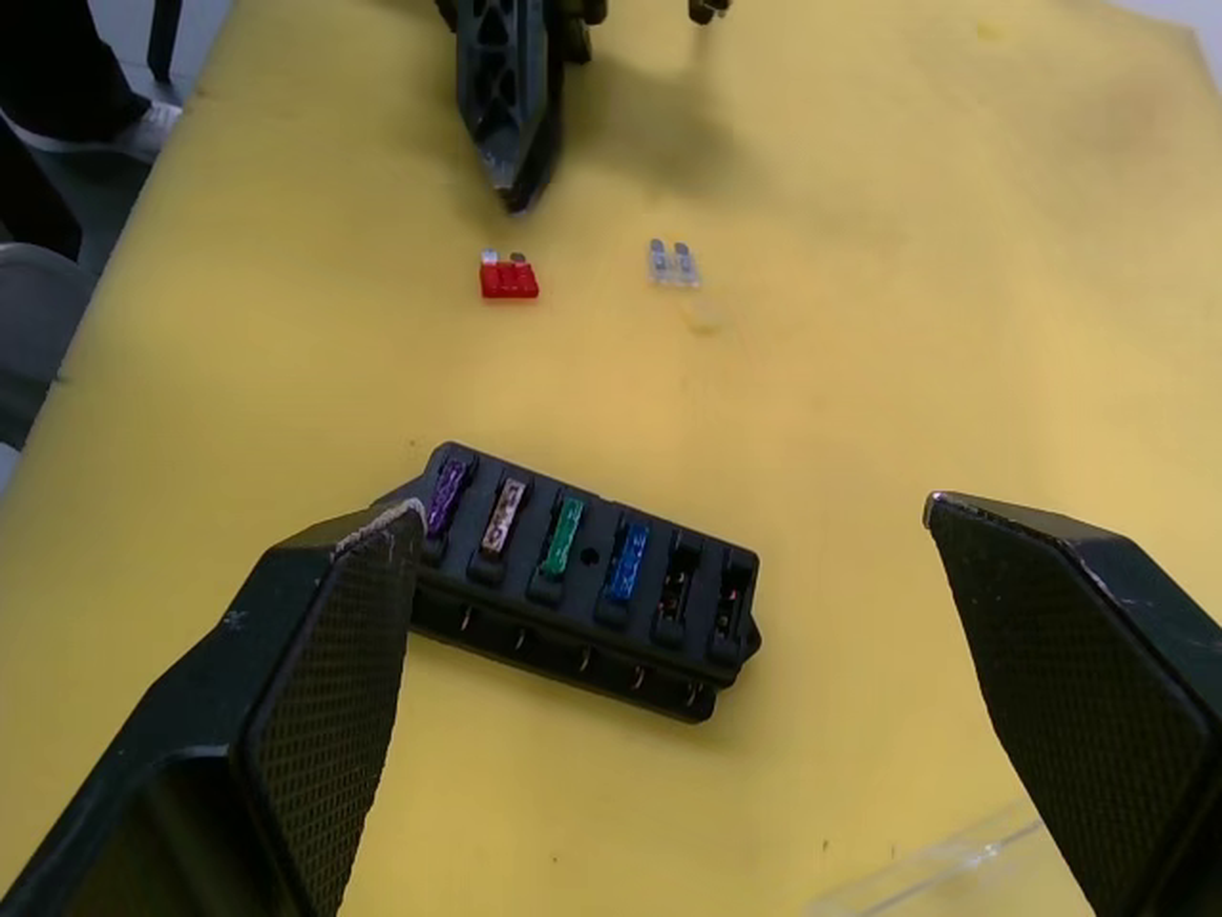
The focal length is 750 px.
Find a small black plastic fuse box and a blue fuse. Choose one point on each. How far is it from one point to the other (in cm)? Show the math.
Small black plastic fuse box: at (566, 583), depth ≈ 18.5 cm
Blue fuse: at (625, 568), depth ≈ 18.7 cm
Offset across the image ≈ 1.5 cm
Depth offset = 18.7 − 18.5 = 0.2 cm
Straight-line distance = √(offset across the image² + depth offset²) = √(1.5² + 0.2²) = 1.5 cm
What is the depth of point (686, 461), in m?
0.235
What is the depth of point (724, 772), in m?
0.199
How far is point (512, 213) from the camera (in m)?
0.252
